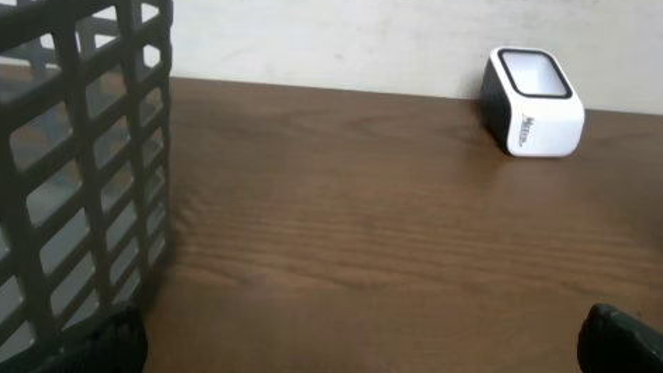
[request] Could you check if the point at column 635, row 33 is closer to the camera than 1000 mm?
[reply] Yes
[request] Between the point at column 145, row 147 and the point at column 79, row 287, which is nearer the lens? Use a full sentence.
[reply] Of the point at column 79, row 287 and the point at column 145, row 147, the shallower in depth is the point at column 79, row 287.
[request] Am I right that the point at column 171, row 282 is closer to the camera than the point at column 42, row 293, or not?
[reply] No
